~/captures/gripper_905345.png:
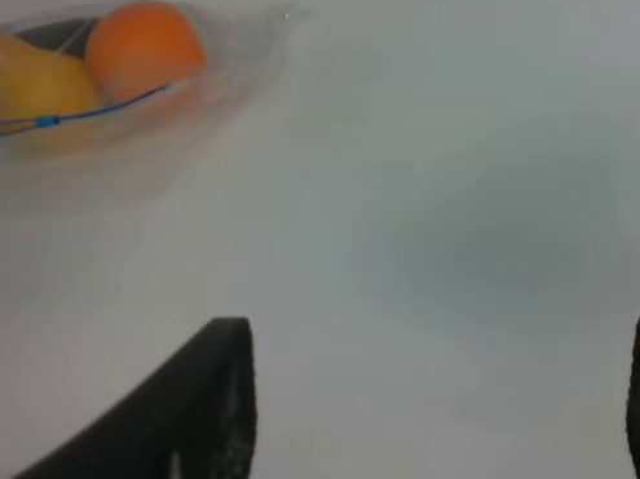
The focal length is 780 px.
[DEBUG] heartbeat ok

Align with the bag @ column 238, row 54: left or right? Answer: Left.
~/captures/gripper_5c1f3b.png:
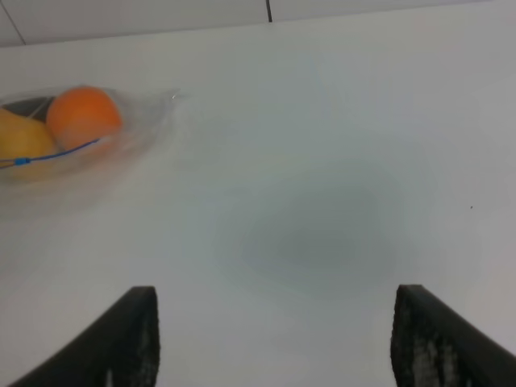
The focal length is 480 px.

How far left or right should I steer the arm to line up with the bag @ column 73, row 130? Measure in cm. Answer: Left by 18.5 cm.
